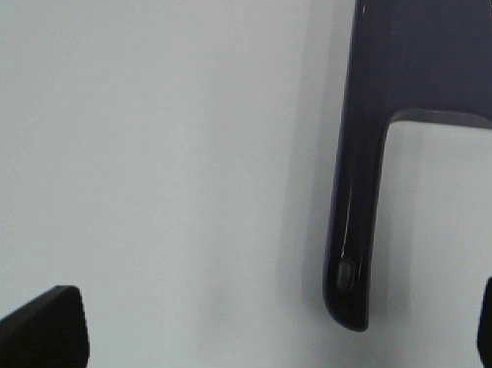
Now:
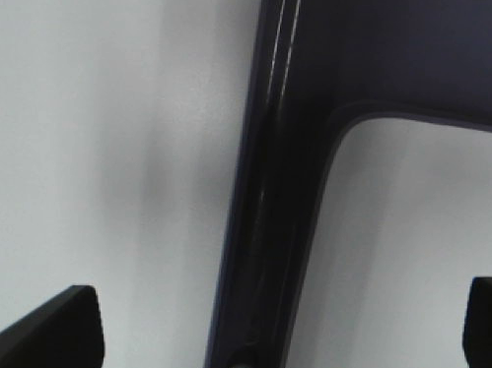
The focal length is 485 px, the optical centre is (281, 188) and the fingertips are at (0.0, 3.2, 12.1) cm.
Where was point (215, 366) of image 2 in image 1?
[331, 261]
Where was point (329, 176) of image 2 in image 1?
[384, 154]
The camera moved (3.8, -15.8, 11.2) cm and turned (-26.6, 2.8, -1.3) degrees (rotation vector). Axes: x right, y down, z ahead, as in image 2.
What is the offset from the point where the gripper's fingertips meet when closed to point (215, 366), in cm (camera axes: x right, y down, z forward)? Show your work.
In image 1: (331, 261)
Lens distortion: small
Corrected for the turn = (331, 261) rotated by (26.6, -2.8, 1.3) degrees = (309, 31)
Disparity in y = 31 - 366 = -335 px
Pixels from centre = 31 - 188 = -157 px
Depth = (focal length * move down - pixels from centre * move ahead) / disparity = (485 * (-15.8) - (-157) * 11.2) / (-335) = (-7663 - (-1758.4)) / (-335) = -5904.6 / (-335) = 17.6 cm
Right of the camera = (x - centre x) * depth / focal length = (215 - 281) * 17.6 / 485 = -2.4 cm
Down from the camera = (y - centre y) * depth / focal length = (366 - 188) * 17.6 / 485 = 6.5 cm
From the fingertips = (right, down, depth) - fingertips = (-2.4, 6.5, 17.6) - (0.0, 3.2, 12.1) = (-2.4, 3.3, 5.5) cm
Between the fingers? no
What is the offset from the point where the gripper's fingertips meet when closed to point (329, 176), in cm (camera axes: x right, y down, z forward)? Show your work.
In image 1: (384, 154)
Lens distortion: small
Corrected for the turn = (384, 154) rotated by (26.6, -2.8, 1.3) degrees = (377, -95)
Disparity in y = -95 - 176 = -271 px
Pixels from centre = -95 - 188 = -283 px
Depth = (focal length * move down - pixels from centre * move ahead) / disparity = (485 * (-15.8) - (-283) * 11.2) / (-271) = (-7663 - (-3169.6)) / (-271) = -4493.4 / (-271) = 16.6 cm
Right of the camera = (x - centre x) * depth / focal length = (329 - 281) * 16.6 / 485 = 1.6 cm
Down from the camera = (y - centre y) * depth / focal length = (176 - 188) * 16.6 / 485 = -0.4 cm
From the fingertips = (right, down, depth) - fingertips = (1.6, -0.4, 16.6) - (0.0, 3.2, 12.1) = (1.6, -3.6, 4.5) cm
Between the fingers? no
